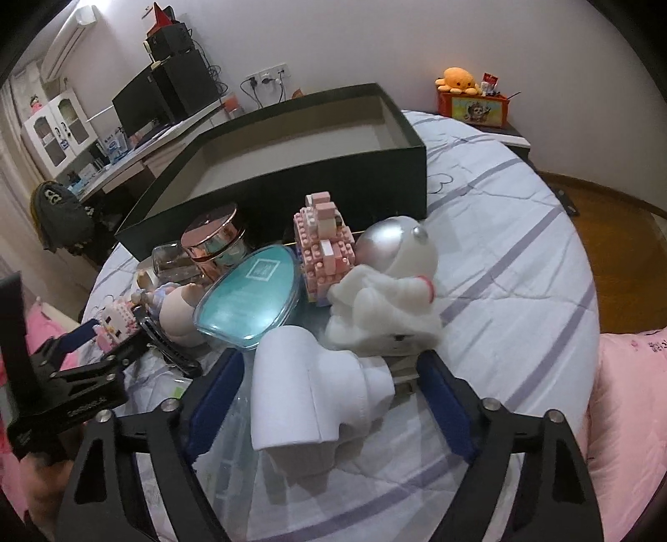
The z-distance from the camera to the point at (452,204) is 6.7 inches.
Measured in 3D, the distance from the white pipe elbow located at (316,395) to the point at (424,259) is 3.0 inches.
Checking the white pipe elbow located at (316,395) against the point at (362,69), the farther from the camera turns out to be the point at (362,69).
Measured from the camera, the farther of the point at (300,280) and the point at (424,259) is the point at (300,280).
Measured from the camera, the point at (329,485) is 3.5 inches away.
